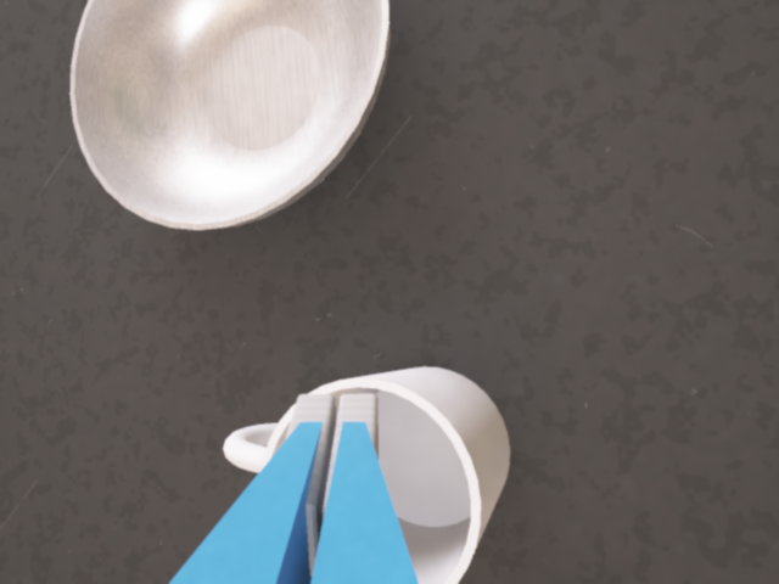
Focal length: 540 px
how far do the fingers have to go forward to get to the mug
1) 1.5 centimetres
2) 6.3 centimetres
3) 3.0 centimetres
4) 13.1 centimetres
4
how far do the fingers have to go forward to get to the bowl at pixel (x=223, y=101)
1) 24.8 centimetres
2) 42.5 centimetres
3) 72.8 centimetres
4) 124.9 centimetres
1
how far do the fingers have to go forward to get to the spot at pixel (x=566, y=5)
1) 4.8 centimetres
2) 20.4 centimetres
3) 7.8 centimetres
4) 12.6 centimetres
2
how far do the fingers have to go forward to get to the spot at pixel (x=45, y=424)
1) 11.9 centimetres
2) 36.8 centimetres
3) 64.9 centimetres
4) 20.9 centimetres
4
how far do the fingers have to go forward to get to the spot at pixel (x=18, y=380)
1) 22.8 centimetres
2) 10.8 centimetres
1
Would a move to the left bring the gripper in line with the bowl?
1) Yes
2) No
1
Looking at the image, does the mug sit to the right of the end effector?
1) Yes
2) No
1
